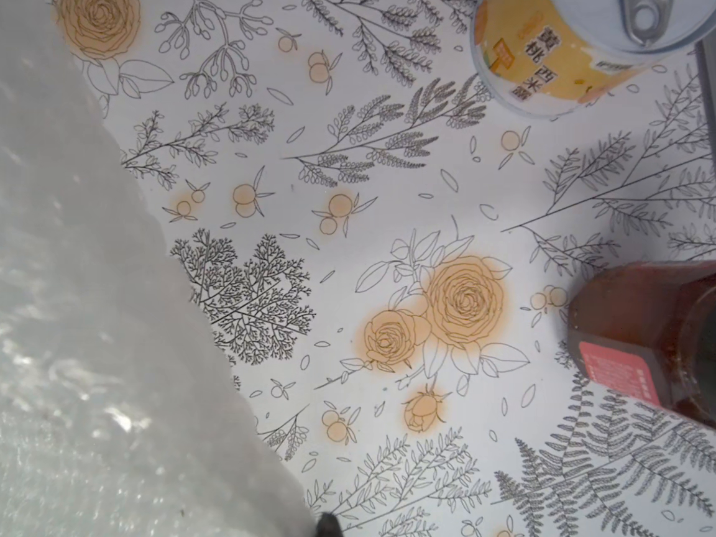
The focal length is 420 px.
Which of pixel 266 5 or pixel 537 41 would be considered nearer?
pixel 537 41

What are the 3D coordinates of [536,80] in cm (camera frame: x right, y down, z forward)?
(7.6, -7.6, 20.0)

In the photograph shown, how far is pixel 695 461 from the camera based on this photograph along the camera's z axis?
0.785 feet

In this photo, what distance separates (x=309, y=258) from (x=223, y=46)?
0.10 meters

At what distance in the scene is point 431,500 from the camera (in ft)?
0.71

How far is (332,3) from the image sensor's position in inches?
8.39

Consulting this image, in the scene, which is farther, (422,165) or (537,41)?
(422,165)

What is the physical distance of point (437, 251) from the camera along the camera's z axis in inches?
8.64

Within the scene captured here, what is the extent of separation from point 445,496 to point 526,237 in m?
0.13

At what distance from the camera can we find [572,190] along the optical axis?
0.755 feet

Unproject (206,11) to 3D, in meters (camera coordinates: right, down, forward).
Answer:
(-0.075, -0.116, 0.204)

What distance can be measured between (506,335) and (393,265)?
68 mm

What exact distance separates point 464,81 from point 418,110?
0.03m

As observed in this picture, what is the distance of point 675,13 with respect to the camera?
17.1 centimetres

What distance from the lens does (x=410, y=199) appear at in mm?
218

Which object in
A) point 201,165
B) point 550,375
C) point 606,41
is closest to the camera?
point 606,41

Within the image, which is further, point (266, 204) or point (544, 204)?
point (544, 204)

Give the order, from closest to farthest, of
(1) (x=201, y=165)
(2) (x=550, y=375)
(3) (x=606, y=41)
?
(3) (x=606, y=41) < (1) (x=201, y=165) < (2) (x=550, y=375)

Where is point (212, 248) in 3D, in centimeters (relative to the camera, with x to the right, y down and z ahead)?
(-7.3, -0.9, 20.3)

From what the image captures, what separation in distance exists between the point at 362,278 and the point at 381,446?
0.268 feet

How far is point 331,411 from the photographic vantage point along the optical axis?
8.29 inches

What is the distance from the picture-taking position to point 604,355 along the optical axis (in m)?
0.19

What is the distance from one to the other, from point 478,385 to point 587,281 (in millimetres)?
75
